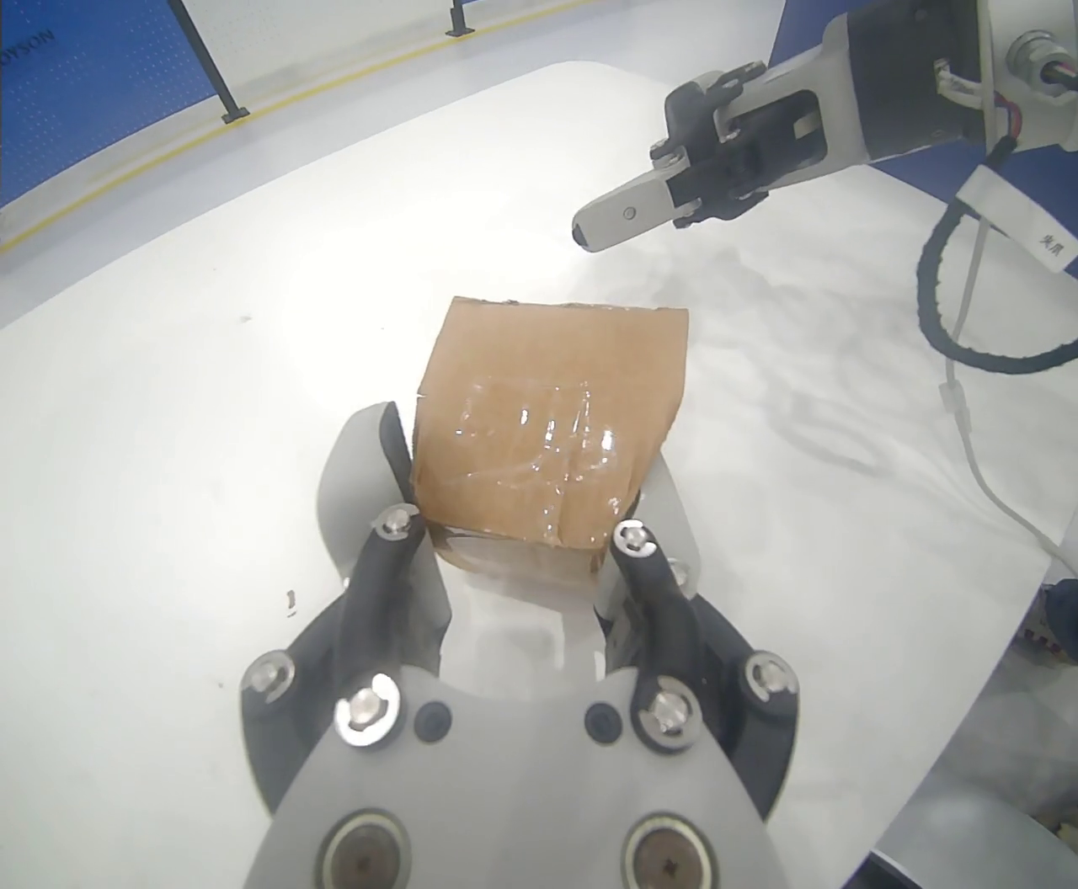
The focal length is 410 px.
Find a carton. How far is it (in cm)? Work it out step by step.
Position in the image: (549, 406)
Opposite edges: (413, 430), (660, 447)
Span in the image = sqrt((660 - 413)**2 + (447 - 430)**2) = 248 px
Real span ~ 6.9 cm
Depth = focal length * real span / span in the image = 410 * 6.9 / 248 = 11.4 cm
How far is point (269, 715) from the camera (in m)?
0.063
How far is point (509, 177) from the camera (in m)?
0.342
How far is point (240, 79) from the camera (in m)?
2.053
